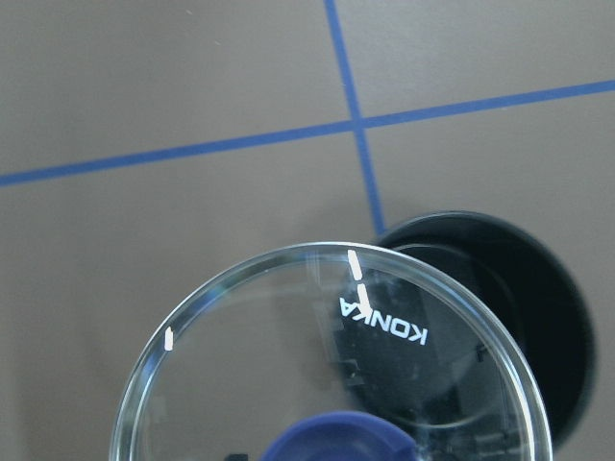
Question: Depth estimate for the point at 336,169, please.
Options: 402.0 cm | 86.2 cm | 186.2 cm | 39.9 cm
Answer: 39.9 cm

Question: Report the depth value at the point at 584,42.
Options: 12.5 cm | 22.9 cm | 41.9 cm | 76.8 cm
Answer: 41.9 cm

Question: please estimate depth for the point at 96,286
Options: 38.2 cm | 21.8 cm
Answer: 38.2 cm

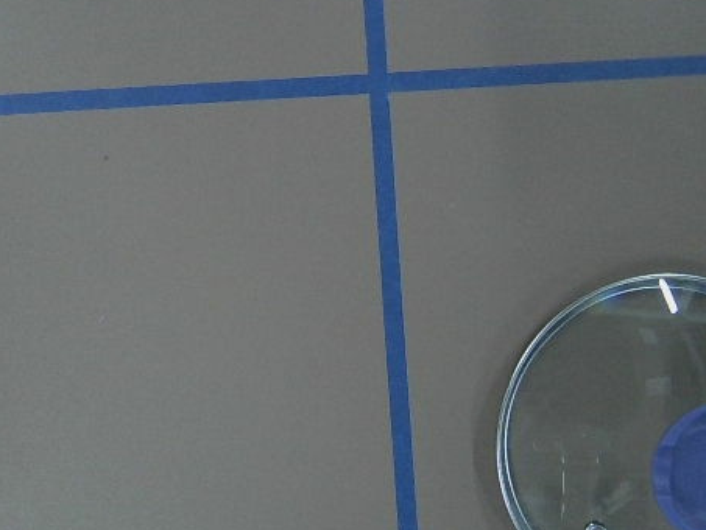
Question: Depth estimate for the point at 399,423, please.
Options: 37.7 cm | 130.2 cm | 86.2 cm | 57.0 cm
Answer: 37.7 cm

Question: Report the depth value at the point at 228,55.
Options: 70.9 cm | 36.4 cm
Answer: 36.4 cm

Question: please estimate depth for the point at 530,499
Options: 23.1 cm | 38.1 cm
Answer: 38.1 cm

